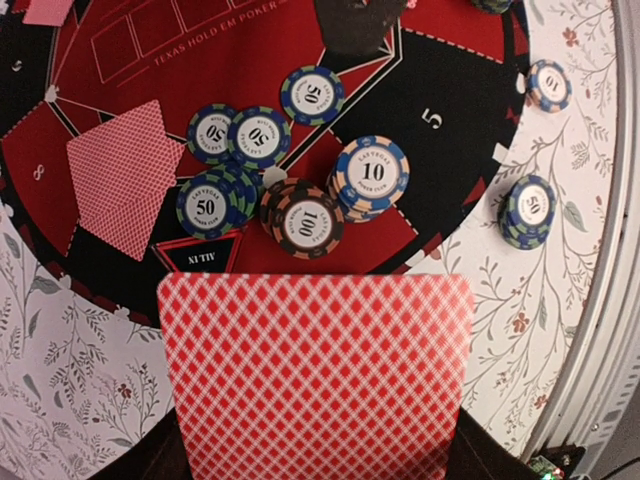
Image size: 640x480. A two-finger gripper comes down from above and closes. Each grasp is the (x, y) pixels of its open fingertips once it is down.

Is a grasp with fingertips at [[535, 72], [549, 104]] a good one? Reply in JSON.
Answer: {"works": false, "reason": "too_narrow"}

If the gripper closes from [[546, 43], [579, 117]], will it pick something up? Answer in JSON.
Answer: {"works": false, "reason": "slips"}

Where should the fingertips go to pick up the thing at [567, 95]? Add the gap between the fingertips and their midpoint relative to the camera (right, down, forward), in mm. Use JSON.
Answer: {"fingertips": [[529, 49], [562, 124]], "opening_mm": 62, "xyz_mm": [170, -110, 196]}

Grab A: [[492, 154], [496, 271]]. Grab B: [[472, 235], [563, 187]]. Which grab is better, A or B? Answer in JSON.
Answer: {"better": "B", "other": "slips"}

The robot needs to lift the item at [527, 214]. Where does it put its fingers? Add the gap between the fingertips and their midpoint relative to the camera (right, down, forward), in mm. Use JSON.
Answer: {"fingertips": [[514, 262], [527, 161]], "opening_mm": 72, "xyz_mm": [143, -16, 207]}

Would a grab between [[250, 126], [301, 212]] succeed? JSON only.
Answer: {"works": false, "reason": "finger_hits_object"}

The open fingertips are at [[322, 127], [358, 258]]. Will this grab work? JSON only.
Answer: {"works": true}

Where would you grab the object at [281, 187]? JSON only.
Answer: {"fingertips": [[331, 127], [338, 268]]}

